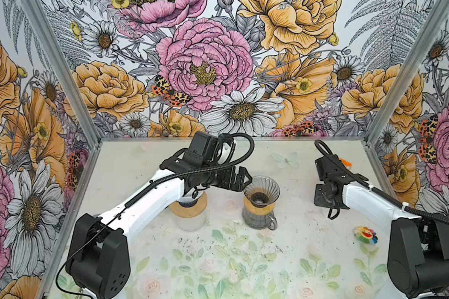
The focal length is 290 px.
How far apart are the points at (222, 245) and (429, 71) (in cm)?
87.4
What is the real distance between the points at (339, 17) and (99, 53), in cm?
78.7
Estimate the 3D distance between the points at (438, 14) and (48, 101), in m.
1.239
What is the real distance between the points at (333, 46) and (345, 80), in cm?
15.5
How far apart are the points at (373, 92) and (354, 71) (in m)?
0.143
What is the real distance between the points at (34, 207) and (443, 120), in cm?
127.0
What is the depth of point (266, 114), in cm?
118.5
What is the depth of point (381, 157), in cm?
121.6
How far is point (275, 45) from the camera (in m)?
0.966
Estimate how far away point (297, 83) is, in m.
1.075
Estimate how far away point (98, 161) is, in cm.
116.6
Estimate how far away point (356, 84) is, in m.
1.080
